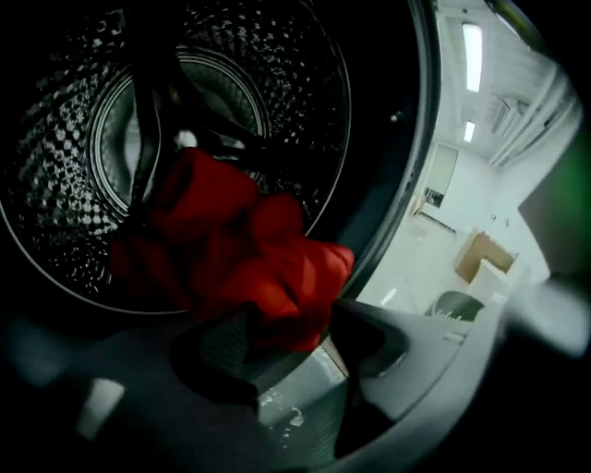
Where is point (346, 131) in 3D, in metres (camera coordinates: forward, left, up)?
(0.157, -0.073, 0.139)

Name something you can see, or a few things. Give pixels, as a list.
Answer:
- red garment (243, 259)

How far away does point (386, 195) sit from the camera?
143mm

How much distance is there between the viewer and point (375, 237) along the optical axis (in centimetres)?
15.7

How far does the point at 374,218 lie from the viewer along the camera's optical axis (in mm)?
154

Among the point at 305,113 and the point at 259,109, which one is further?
the point at 259,109

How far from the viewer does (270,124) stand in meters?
0.376

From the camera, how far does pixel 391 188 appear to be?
13.7 centimetres

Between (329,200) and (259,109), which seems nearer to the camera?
(329,200)

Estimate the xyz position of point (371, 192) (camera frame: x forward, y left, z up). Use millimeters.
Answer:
(154, -97, 52)

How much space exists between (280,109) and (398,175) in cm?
37.7

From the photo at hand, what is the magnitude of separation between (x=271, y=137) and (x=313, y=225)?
0.370m

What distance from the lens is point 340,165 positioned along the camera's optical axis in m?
0.182

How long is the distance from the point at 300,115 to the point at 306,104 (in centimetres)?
3.2

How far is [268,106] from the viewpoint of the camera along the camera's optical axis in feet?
1.096

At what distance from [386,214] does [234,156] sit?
1.476 feet

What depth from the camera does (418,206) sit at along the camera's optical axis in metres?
3.080
